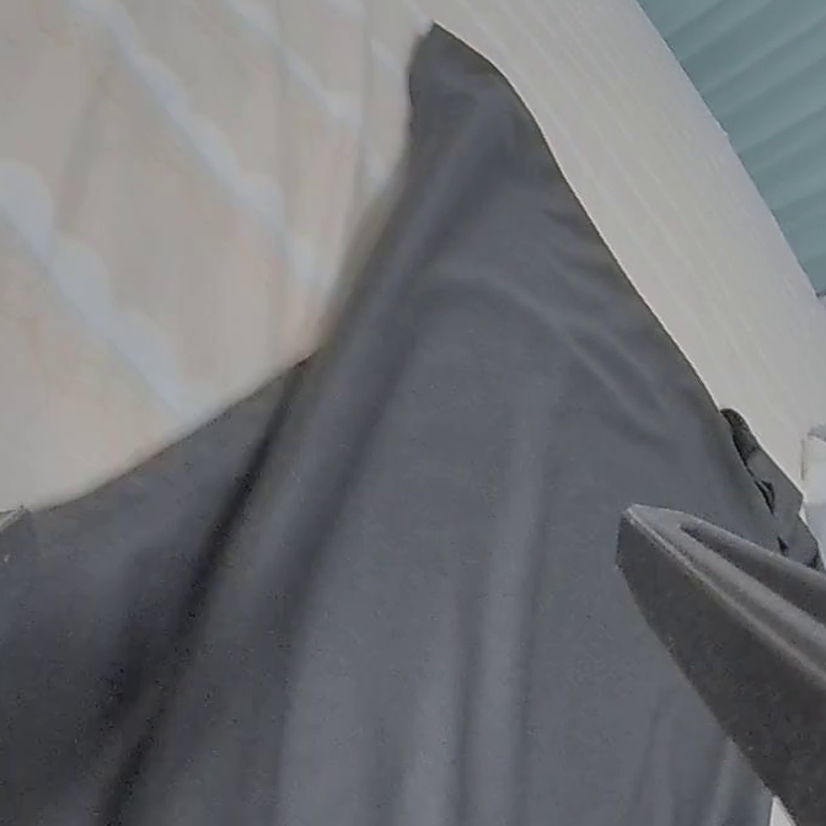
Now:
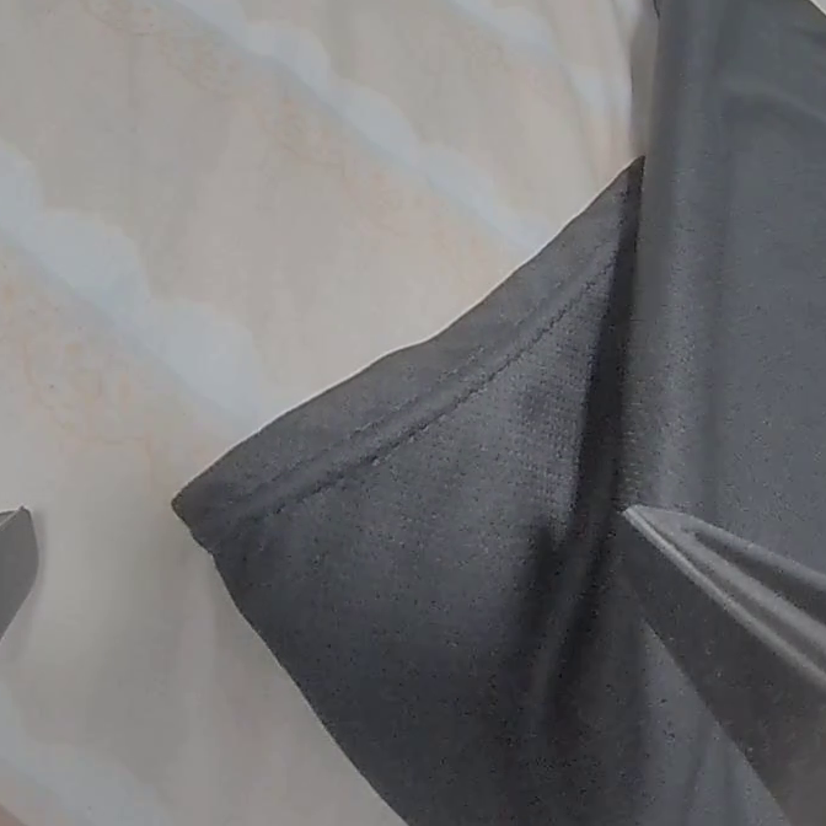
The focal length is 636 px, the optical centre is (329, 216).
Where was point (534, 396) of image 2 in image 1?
[145, 558]
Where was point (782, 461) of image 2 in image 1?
[371, 628]
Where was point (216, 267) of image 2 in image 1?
out of view
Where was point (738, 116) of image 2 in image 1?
[436, 306]
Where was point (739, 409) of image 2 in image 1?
[338, 583]
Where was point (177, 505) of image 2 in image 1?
out of view
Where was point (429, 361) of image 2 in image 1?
[60, 520]
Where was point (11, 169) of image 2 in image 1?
out of view
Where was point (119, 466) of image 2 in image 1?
out of view
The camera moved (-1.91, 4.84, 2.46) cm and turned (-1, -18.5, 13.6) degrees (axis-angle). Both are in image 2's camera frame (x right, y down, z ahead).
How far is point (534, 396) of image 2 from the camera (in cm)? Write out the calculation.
In image 1: (145, 558)
Lens distortion: too large to triangulate
Depth ≈ 12.4 cm
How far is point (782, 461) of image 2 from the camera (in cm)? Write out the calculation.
In image 1: (371, 628)
Lens distortion: too large to triangulate
Depth ≈ 13.5 cm
